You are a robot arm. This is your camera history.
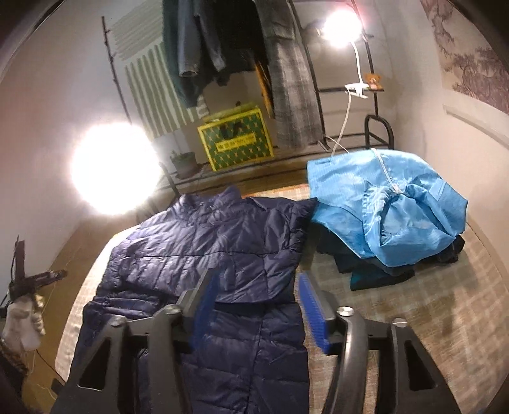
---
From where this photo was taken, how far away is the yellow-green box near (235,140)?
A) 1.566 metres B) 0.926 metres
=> B) 0.926 metres
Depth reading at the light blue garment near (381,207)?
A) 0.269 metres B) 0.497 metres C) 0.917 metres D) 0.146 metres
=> A) 0.269 metres
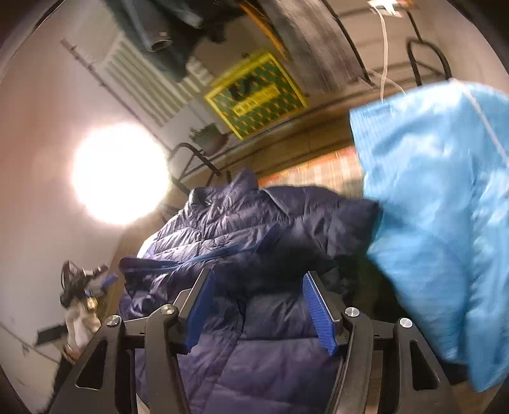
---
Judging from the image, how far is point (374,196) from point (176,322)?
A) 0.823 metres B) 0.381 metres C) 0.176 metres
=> C) 0.176 metres
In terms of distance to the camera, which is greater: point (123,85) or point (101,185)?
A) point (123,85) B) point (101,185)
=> A) point (123,85)
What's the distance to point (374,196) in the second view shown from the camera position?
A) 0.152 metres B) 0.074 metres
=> A) 0.152 metres
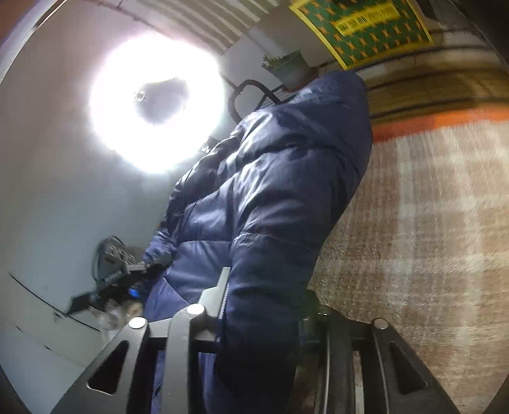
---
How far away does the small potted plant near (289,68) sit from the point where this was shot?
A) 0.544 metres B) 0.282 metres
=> A) 0.544 metres
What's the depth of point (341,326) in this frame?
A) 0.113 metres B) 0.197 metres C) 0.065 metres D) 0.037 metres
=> C) 0.065 metres
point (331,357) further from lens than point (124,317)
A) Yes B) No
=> B) No
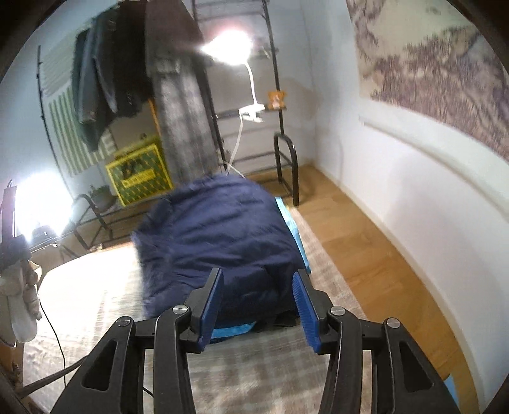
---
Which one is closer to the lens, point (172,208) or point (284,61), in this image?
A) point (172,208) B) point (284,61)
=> A) point (172,208)
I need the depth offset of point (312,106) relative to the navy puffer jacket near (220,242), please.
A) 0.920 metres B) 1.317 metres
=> A) 0.920 metres
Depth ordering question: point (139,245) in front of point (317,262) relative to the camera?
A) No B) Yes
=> B) Yes
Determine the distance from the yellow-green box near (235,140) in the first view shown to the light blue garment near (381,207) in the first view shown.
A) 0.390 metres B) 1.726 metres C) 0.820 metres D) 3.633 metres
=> C) 0.820 metres
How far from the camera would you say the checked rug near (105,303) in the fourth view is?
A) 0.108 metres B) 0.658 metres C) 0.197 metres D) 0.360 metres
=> D) 0.360 metres
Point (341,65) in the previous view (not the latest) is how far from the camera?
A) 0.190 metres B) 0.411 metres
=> B) 0.411 metres
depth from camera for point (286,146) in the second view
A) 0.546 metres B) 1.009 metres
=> B) 1.009 metres
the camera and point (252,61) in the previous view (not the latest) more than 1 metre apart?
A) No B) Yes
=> A) No
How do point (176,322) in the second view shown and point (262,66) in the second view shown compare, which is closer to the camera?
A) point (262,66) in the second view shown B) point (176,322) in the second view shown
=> B) point (176,322) in the second view shown
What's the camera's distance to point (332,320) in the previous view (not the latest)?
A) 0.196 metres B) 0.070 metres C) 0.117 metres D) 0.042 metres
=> B) 0.070 metres
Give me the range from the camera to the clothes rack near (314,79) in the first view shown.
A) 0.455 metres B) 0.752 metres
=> B) 0.752 metres
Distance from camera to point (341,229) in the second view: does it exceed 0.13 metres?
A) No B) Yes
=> B) Yes
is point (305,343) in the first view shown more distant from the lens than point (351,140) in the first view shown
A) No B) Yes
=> A) No
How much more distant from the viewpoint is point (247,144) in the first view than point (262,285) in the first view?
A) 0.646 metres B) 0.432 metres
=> A) 0.646 metres
